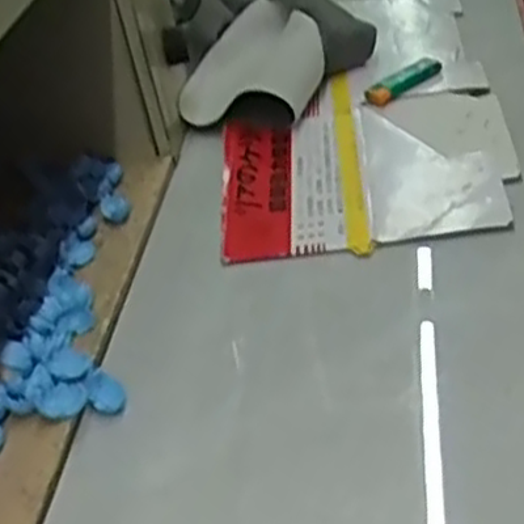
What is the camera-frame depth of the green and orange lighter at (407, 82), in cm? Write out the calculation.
Edges: (367, 102), (438, 61)
True span across the line of sight ≈ 7.2 cm
Apparent span = √((438 − 367)² + (102 − 61)²) = 82 px
Focal length ≈ 900 px
Distance = focal length × true span / apparent span = 900 × 7.2 / 82 = 79.0 cm
